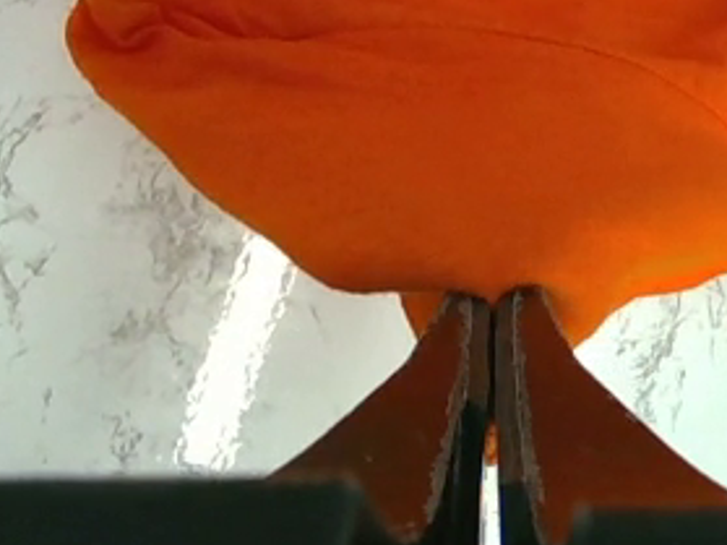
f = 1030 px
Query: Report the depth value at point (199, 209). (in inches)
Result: 10.8 inches
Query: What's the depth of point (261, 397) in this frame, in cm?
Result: 29.2 centimeters
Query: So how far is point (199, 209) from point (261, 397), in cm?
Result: 5.6 centimeters
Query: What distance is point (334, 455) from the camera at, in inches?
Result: 3.5 inches
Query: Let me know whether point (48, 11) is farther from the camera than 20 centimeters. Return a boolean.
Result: true
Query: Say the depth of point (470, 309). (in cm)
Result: 13.1 centimeters
